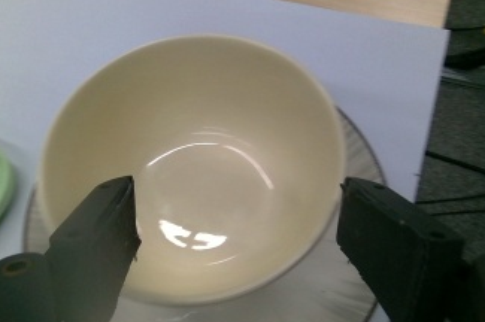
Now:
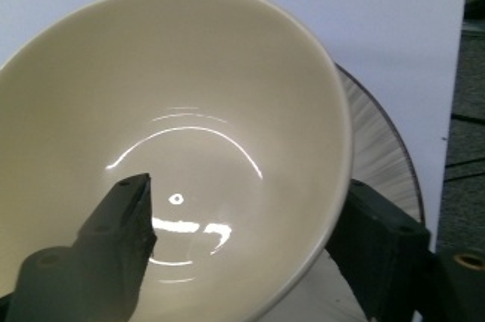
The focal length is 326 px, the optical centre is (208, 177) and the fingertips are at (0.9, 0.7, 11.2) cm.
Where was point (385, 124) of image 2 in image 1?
[371, 158]
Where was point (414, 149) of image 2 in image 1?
[391, 181]
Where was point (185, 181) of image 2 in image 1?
[204, 187]
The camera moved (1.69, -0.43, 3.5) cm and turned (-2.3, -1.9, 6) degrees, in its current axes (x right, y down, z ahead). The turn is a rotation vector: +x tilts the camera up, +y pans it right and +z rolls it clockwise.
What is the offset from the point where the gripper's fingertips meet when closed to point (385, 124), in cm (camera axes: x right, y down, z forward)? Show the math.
Match in image 1: (371, 158)
Lens distortion: small
Without the rotation = (371, 158) rotated by (2.3, 1.9, -6) degrees = (382, 127)
Parallax in x = 382 - 385 = -3 px, too small to triangulate
Depth: about 13.1 cm
Right of the camera = (x - centre x) * depth / focal length = (385 - 208) * 13.1 / 326 = 7.1 cm
Down from the camera = (y - centre y) * depth / focal length = (124 - 177) * 13.1 / 326 = -2.1 cm
From the fingertips = (right, down, depth) - fingertips = (7.1, -2.1, 13.1) - (0.9, 0.7, 11.2) = (6.2, -2.8, 1.9) cm
If I closed now, would that point be between the fingertips? no
